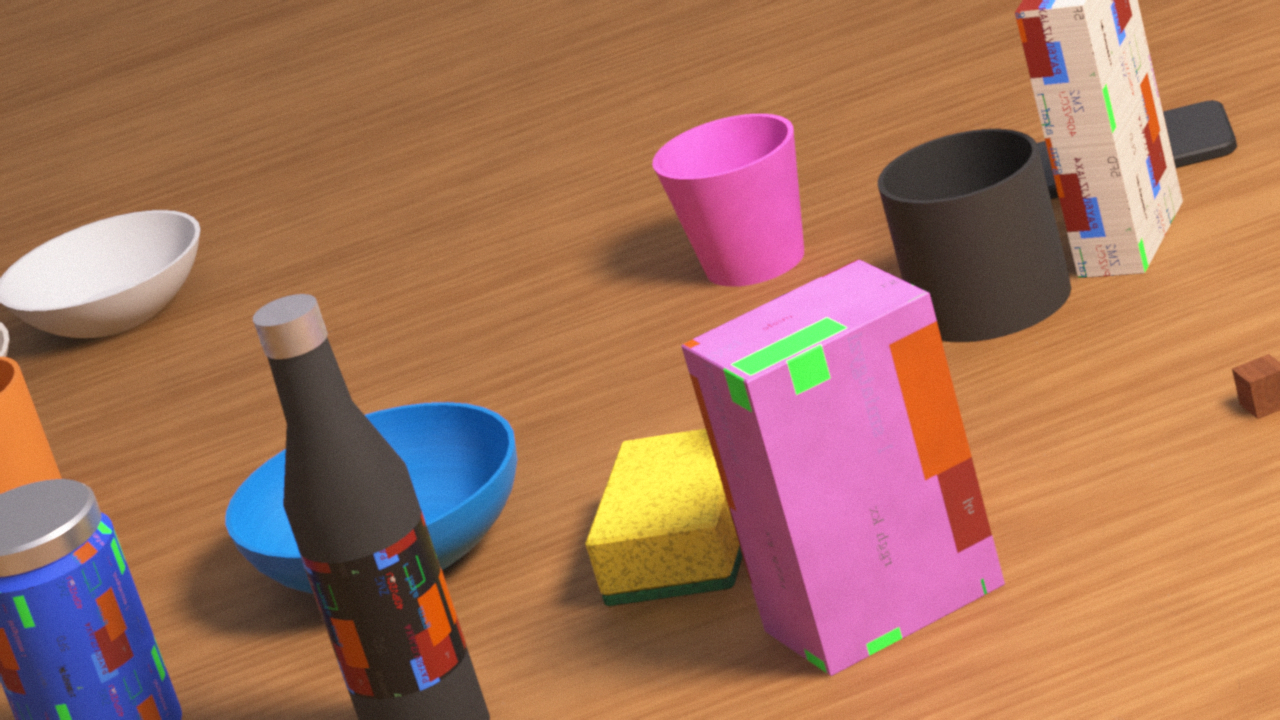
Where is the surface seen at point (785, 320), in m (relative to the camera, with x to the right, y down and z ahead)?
(0.067, -0.018, 1.704)

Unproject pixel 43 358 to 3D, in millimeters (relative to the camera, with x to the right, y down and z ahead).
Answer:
(-373, -1, 2323)

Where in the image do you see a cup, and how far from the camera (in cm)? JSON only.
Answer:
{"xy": [737, 196], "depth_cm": 210.3}

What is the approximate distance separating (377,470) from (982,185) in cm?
48.7

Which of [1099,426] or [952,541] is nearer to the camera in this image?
[952,541]

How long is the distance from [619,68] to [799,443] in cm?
86.5

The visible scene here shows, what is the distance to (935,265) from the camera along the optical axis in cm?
198.1

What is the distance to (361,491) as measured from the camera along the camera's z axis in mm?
1692

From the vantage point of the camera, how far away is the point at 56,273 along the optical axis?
2385 millimetres

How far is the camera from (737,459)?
171.0 centimetres

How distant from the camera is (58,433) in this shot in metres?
2.213

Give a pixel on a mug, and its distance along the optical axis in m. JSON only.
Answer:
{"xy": [977, 232], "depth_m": 1.965}

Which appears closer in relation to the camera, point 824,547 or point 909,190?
point 824,547

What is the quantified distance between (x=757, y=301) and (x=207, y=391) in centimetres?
34.1

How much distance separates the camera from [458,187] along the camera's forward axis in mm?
2393

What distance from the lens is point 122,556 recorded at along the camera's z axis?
180.7 centimetres

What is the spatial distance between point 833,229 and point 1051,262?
0.213 metres

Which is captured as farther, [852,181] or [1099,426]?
[852,181]

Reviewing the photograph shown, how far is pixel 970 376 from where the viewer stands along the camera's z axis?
196.0 cm
